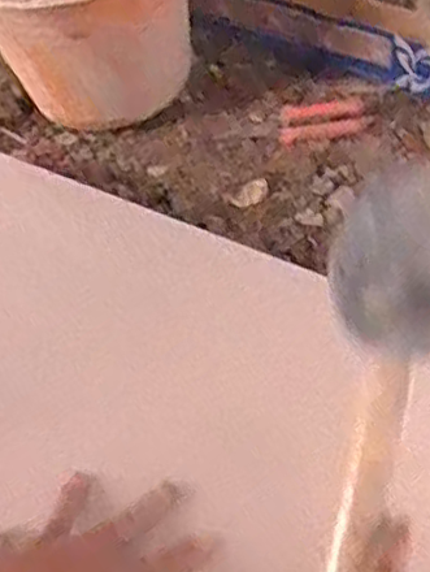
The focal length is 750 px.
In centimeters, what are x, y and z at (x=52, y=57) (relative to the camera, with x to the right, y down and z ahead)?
(-16.5, -23.5, 80.5)

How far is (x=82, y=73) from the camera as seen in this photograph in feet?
2.73

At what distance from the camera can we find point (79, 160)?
87.4cm

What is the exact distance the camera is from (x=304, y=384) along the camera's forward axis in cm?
71.6

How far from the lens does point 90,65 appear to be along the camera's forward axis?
2.702 feet

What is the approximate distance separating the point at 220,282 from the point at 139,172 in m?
0.19

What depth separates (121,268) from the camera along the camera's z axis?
2.422 ft

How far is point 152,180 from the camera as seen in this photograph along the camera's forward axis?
829 millimetres

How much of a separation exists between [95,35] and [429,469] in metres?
0.54

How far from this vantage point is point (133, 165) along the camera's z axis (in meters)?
0.85

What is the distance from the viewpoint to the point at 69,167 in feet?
2.86

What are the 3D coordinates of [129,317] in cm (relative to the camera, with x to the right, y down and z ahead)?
(-8.3, 3.2, 75.0)

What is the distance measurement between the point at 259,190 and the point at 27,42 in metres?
0.27

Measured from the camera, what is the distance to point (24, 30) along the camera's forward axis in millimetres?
762

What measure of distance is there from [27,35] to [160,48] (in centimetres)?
13.9

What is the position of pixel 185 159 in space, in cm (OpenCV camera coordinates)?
(-3.1, -14.1, 84.9)

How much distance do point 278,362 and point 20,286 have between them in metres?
0.25

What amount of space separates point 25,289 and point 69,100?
0.26m
